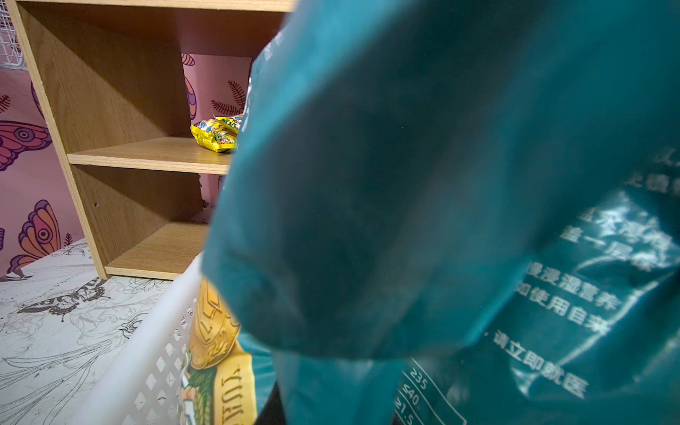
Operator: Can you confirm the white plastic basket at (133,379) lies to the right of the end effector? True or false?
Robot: False.
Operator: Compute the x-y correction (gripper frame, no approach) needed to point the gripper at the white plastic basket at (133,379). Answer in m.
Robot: Left: 0.108 m and down: 0.050 m.
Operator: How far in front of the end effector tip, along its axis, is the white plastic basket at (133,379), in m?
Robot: 0.015 m.
